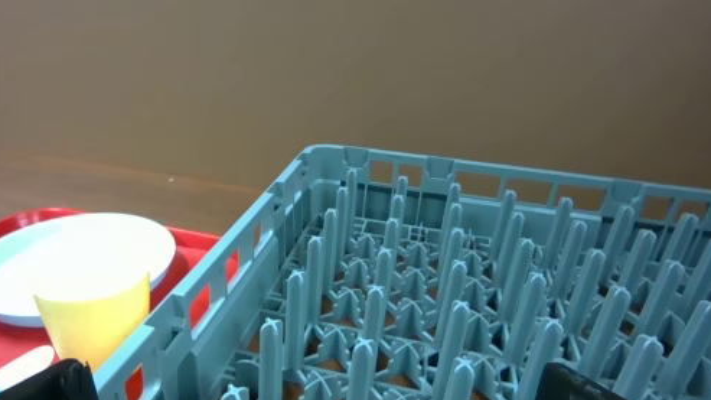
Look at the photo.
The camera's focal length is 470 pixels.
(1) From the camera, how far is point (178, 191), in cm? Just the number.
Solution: 63.1
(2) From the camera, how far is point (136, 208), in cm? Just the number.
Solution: 57.4
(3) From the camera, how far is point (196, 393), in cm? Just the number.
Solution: 28.0
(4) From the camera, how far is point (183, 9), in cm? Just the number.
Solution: 59.8
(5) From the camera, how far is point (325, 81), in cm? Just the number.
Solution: 60.0
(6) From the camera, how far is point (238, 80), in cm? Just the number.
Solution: 61.8
